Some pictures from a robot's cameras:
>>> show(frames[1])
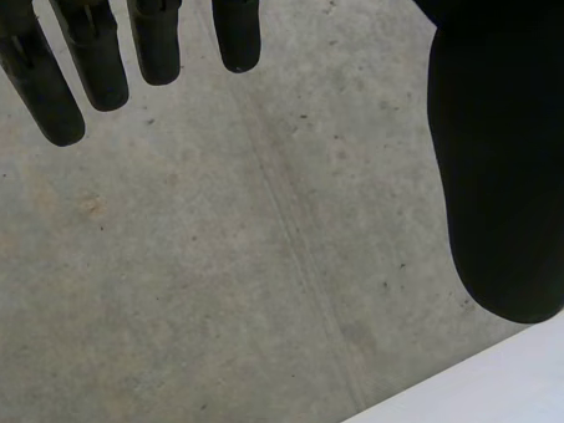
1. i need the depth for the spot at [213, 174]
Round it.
around 68 centimeters
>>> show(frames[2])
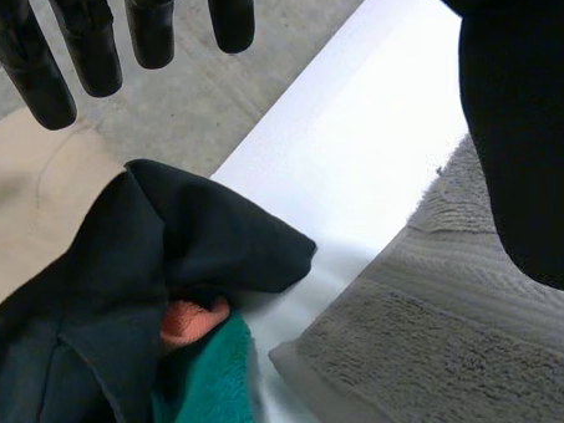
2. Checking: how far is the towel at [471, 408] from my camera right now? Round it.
around 17 centimeters
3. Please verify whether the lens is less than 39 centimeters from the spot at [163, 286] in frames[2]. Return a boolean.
true
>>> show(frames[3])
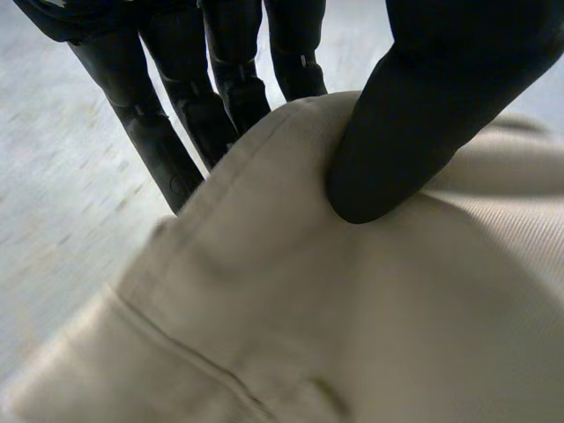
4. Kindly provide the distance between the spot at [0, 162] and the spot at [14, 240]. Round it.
around 21 centimeters
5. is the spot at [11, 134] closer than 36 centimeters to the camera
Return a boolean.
false
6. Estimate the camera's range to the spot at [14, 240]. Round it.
around 56 centimeters
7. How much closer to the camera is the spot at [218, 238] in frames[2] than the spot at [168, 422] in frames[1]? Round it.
34 centimeters
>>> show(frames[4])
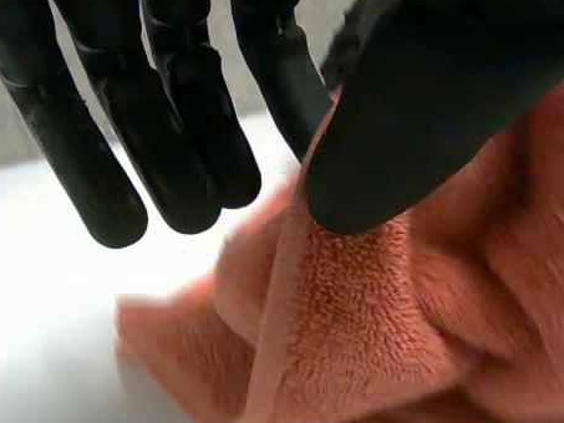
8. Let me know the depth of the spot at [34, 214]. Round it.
around 40 centimeters
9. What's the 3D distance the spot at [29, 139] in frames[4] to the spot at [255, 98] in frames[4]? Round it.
around 34 centimeters
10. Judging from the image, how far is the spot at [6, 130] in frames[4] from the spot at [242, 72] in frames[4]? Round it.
around 34 centimeters
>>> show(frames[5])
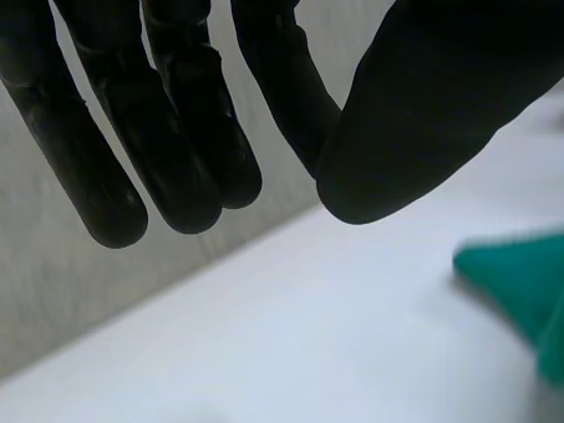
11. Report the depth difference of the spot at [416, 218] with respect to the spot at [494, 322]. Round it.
around 22 centimeters
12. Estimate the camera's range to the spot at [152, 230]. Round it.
around 65 centimeters
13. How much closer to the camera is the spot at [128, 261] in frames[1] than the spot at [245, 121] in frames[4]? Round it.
11 centimeters
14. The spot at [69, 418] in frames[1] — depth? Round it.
around 60 centimeters
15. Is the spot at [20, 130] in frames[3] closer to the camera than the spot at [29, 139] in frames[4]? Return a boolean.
false
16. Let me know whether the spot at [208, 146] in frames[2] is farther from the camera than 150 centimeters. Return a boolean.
false
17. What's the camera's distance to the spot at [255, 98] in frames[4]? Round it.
around 78 centimeters
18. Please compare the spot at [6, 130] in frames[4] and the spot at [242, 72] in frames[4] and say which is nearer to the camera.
the spot at [6, 130] in frames[4]
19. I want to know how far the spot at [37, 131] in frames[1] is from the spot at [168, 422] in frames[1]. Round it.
around 42 centimeters
